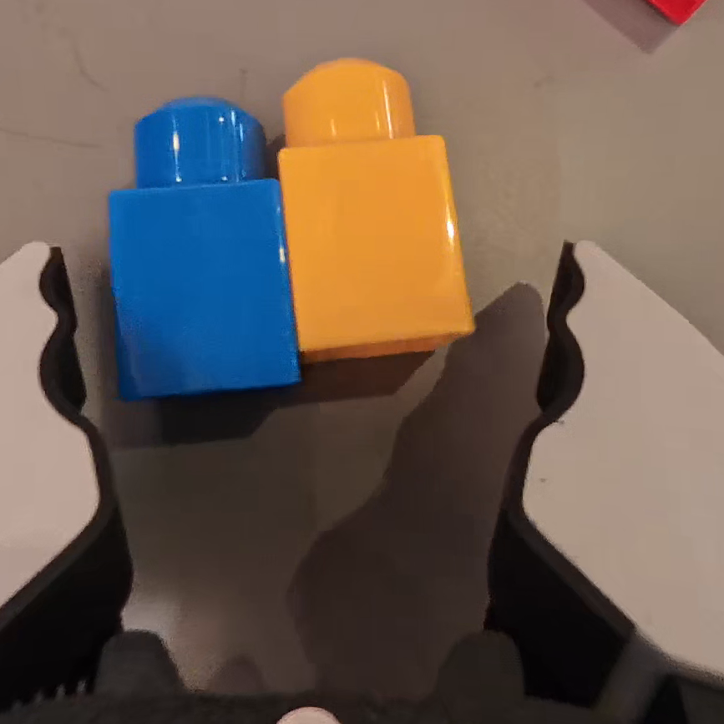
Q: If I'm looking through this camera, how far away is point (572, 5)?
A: 16.1 cm.
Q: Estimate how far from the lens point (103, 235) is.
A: 14.5 cm.
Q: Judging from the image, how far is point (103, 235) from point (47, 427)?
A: 7.7 cm.
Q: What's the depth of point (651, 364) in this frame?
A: 9.5 cm.
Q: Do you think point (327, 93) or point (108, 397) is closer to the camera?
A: Point (327, 93).
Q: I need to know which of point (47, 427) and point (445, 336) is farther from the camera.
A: Point (445, 336).
